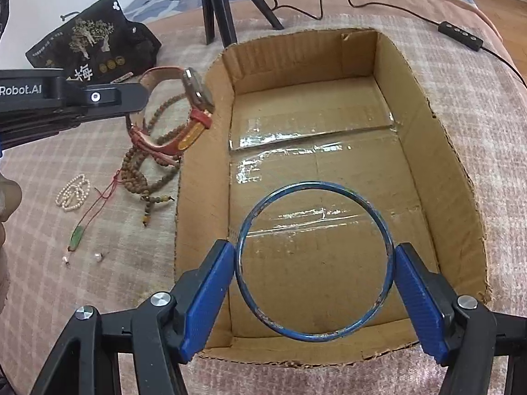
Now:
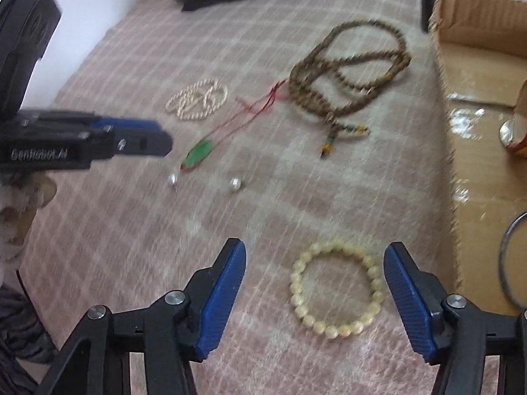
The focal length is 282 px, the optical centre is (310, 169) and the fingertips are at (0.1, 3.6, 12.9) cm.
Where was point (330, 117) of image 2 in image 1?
[146, 194]
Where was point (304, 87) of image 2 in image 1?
[132, 171]
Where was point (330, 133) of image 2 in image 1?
[146, 207]
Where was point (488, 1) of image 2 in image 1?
[267, 43]
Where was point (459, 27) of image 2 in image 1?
[250, 76]
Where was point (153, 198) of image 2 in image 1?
[58, 275]
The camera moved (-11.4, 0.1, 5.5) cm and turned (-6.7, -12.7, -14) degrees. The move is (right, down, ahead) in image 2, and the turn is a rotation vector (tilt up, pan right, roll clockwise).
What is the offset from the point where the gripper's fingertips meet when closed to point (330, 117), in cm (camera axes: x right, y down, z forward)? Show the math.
In image 1: (146, 194)
Lens distortion: too large to triangulate
Estimated depth ≈ 20.6 cm
Right of the camera = (x - centre x) · depth / focal length = (330 - 310) · 20.6 / 282 = 1.5 cm
Down from the camera = (y - centre y) · depth / focal length = (117 - 169) · 20.6 / 282 = -3.8 cm
Offset = (right, down, depth) - fingertips = (1.5, -3.8, 20.6) - (0.1, 3.6, 12.9) = (1.4, -7.4, 7.7) cm
Is that point where the fingertips would close? no
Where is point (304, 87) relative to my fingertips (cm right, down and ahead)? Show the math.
In image 1: (132, 171)
Lens distortion: too large to triangulate
Estimated depth ≈ 22.8 cm
Right of the camera ≈ -0.5 cm
Down from the camera ≈ -6.9 cm
Offset = (right, down, depth) - fingertips = (-0.5, -6.9, 22.8) - (0.1, 3.6, 12.9) = (-0.6, -10.5, 9.9) cm
Is that point where the fingertips would close? no
